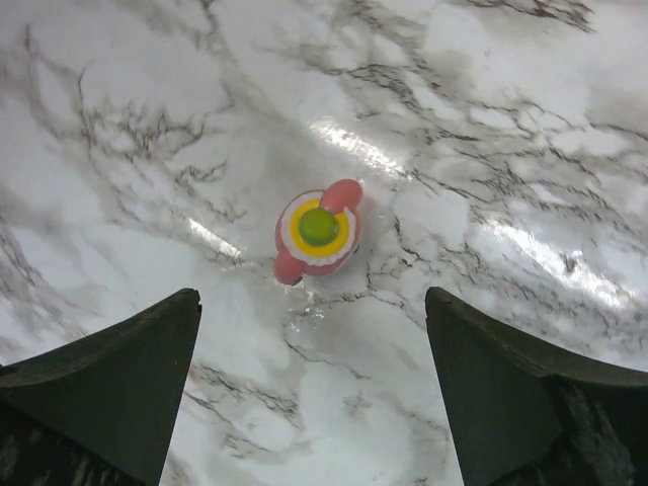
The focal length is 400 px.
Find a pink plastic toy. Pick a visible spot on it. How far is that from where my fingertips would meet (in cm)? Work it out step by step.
Where the fingertips would meet: at (310, 297), depth ~ 14.9 cm
Pink plastic toy: at (318, 227), depth ~ 17.2 cm
Ahead = object depth - fingertip depth = 17.2 - 14.9 = 2.3 cm
Right of the fingertips ~ 0.2 cm
Down from the fingertips ~ -2.7 cm
Straight-line distance = sqrt(ahead**2 + right**2 + down**2) = sqrt(2.3**2 + 0.2**2 + (-2.7)**2) = 3.6 cm
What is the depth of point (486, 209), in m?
0.213
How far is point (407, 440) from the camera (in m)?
0.231
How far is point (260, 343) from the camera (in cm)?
24.5
